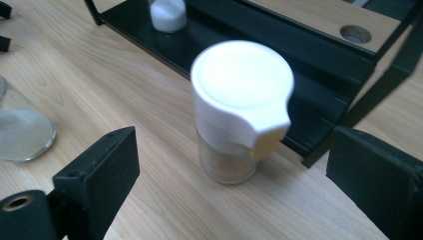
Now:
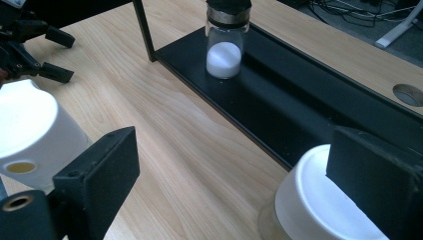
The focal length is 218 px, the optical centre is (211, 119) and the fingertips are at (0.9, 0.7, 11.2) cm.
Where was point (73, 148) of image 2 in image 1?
out of view
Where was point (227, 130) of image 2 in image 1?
[175, 80]
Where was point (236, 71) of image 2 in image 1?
[182, 24]
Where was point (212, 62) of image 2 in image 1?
[156, 15]
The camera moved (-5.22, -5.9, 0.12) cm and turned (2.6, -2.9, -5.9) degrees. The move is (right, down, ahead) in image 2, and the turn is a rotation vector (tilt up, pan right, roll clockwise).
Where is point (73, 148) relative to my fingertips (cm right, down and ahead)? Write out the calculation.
Same point in image 1: out of view, so can't triangulate
Depth ~ 17.1 cm
Right of the camera = (x - centre x) * depth / focal length = (73 - 211) * 17.1 / 218 = -10.8 cm
Down from the camera = (y - centre y) * depth / focal length = (148 - 119) * 17.1 / 218 = 2.3 cm
Offset = (right, down, depth) - fingertips = (-10.8, 2.3, 17.1) - (0.9, 0.7, 11.2) = (-11.7, 1.6, 5.9) cm
Between the fingers? no
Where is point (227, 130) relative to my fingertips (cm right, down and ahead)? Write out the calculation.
Same point in image 1: (175, 80)
Lens distortion: small
Without the rotation = (175, 80) rotated by (-2.6, 2.9, 5.9) degrees = (190, 87)
Disparity in y = 87 - 130 = -43 px
Pixels from centre = 87 - 119 = -32 px
Depth = (focal length * move down - pixels from centre * move ahead) / disparity = (218 * (-5.9) - (-32) * 0.12) / (-43) = (-1286.2 - (-3.84)) / (-43) = -1282.36 / (-43) = 29.8 cm
Right of the camera = (x - centre x) * depth / focal length = (227 - 211) * 29.8 / 218 = 2.2 cm
Down from the camera = (y - centre y) * depth / focal length = (130 - 119) * 29.8 / 218 = 1.5 cm
Offset = (right, down, depth) - fingertips = (2.2, 1.5, 29.8) - (0.9, 0.7, 11.2) = (1.3, 0.8, 18.6) cm
Between the fingers? no
